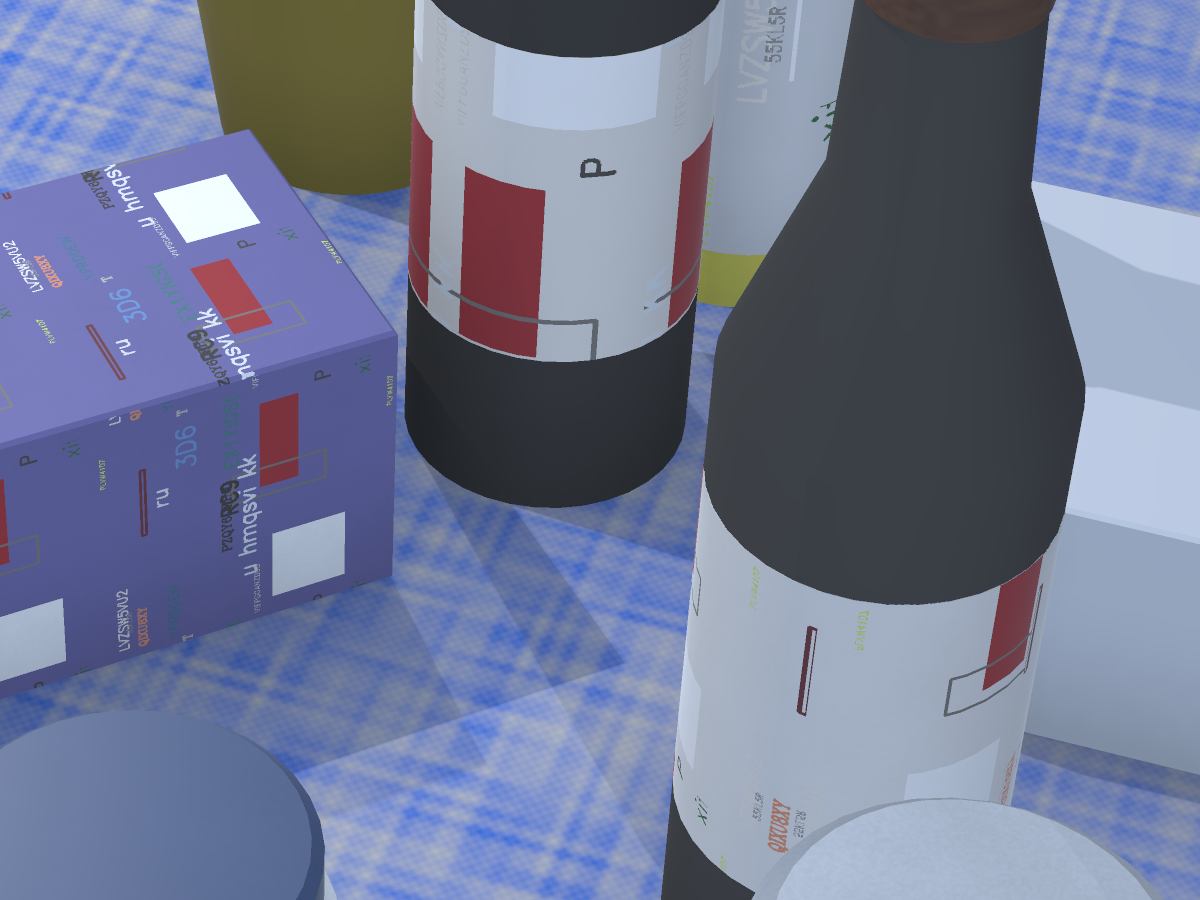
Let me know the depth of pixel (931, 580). ~598mm
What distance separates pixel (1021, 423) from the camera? ~587mm
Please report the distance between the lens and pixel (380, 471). ~743mm
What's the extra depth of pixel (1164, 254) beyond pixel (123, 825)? ~180mm
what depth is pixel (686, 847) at ~666mm
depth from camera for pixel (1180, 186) ~876mm
